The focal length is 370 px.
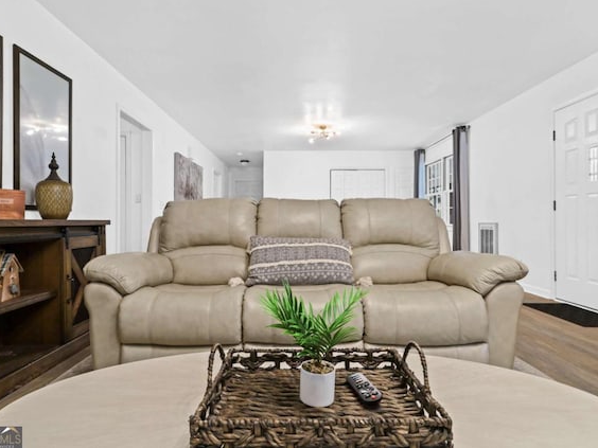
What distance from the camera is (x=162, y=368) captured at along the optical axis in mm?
1105

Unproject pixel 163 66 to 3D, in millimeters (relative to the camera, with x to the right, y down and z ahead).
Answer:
(-1388, -1621, 3752)

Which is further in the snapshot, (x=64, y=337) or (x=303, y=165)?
(x=303, y=165)

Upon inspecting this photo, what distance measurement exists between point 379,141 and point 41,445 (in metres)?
7.33

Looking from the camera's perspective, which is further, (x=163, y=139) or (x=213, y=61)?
(x=163, y=139)

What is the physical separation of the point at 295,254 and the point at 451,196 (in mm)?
5550

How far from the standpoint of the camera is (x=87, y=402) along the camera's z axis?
860 mm

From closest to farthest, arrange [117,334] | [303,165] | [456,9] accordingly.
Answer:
[117,334] < [456,9] < [303,165]

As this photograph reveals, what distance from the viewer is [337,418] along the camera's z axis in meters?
0.65

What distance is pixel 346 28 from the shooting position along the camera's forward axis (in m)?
3.04

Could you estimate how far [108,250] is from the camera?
3.55m

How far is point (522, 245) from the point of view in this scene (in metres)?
4.67

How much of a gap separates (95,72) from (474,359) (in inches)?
151

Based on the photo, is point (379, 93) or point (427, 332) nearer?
point (427, 332)

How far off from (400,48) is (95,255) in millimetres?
3183

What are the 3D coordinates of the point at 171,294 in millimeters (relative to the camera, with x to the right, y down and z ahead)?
(-655, 363, 1877)

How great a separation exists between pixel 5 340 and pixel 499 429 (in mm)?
2788

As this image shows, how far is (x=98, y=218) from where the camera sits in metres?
3.38

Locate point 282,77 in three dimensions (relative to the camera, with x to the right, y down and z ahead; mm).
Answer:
(-185, -1622, 4075)

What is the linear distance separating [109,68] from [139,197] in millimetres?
1676

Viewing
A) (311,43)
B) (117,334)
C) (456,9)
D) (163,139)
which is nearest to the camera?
(117,334)

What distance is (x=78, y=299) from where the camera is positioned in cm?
260

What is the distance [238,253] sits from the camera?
2.41m
